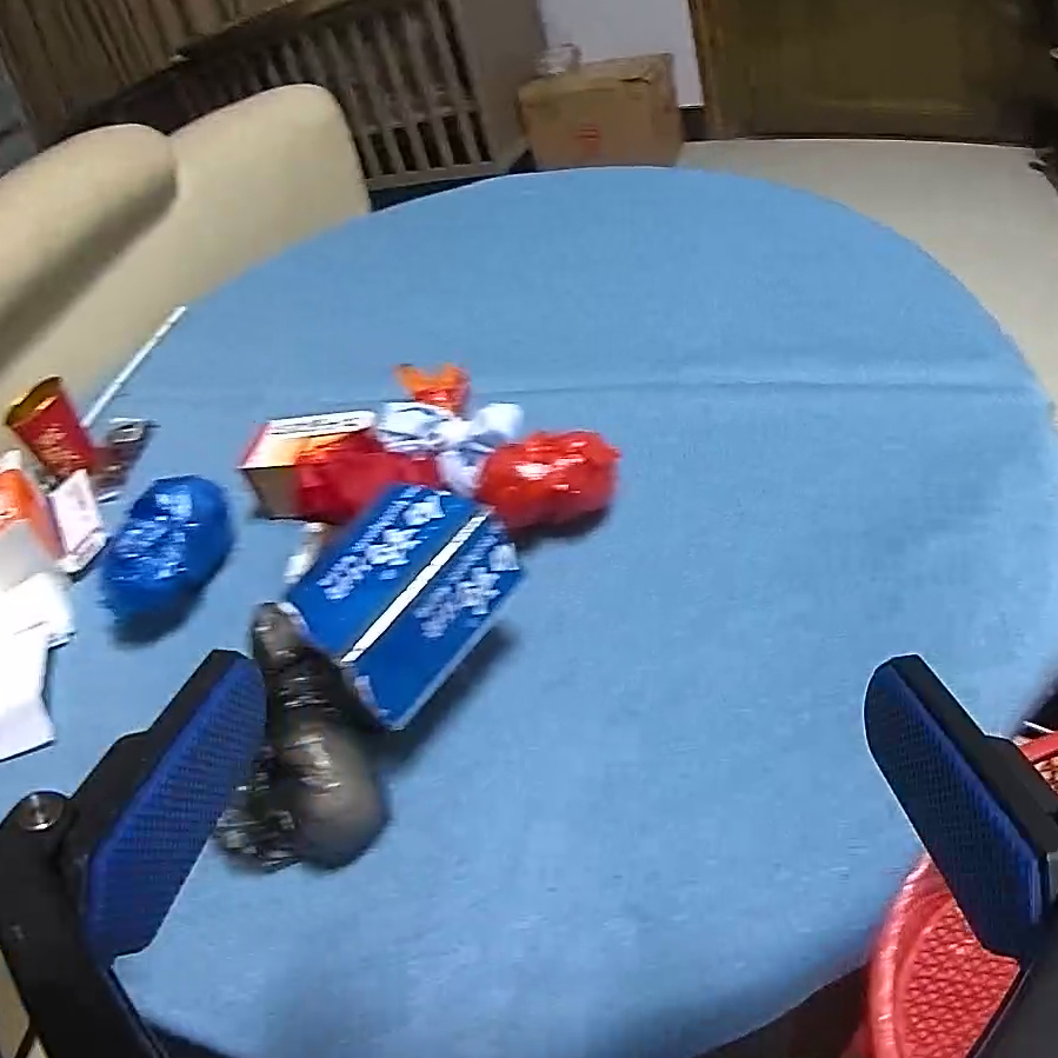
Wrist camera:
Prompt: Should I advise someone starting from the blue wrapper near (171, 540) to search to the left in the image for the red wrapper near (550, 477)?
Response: No

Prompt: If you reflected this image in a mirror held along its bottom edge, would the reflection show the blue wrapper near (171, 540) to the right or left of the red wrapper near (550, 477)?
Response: Left

